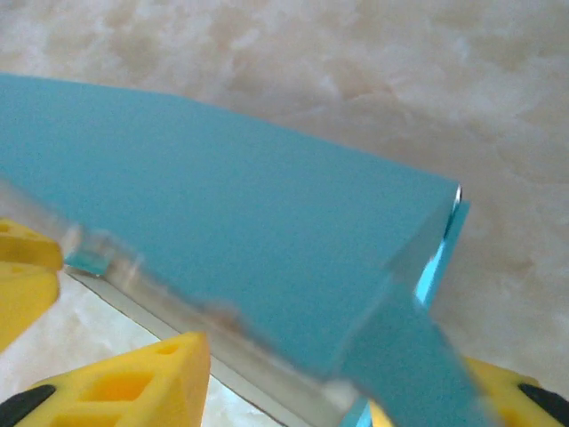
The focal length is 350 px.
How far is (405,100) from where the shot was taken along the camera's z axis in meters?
0.22

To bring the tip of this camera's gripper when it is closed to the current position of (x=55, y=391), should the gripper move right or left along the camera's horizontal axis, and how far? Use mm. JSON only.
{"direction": "left", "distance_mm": 42}

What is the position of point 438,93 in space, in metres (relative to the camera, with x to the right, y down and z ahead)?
(0.095, -0.076, 0.215)

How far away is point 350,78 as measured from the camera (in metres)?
0.24

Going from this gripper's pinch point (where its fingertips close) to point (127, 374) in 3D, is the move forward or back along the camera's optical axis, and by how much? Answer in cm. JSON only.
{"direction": "back", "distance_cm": 2.3}

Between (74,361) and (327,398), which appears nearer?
(327,398)

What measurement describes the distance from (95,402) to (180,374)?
0.02 meters

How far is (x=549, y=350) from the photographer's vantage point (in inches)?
6.20

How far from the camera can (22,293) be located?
13.1 centimetres

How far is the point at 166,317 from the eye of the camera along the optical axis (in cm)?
22.0

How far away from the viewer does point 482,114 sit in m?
0.20

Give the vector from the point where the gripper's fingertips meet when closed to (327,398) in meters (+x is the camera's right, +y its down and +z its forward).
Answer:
(0.021, 0.057, 0.084)

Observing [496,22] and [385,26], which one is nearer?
[496,22]

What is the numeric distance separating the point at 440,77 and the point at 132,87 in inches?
9.62

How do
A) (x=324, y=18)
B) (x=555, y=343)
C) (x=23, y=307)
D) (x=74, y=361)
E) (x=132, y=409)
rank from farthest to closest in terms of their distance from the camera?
(x=324, y=18) > (x=74, y=361) > (x=555, y=343) > (x=23, y=307) > (x=132, y=409)

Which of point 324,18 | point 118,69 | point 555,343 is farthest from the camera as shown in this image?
point 118,69

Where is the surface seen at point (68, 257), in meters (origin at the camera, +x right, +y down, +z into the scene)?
(-0.158, 0.029, 0.253)

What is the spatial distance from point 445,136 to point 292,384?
165mm

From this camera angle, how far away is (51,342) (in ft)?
0.78

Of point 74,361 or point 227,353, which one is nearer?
point 227,353

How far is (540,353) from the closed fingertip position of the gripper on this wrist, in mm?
136

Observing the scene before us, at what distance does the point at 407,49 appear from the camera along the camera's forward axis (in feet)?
0.76

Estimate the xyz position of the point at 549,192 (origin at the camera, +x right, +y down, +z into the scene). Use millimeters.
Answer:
(137, -13, 179)

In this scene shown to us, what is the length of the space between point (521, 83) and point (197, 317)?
237mm

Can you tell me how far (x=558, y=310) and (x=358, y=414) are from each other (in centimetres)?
10.6

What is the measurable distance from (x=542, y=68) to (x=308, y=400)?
0.23m

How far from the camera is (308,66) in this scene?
0.824 ft
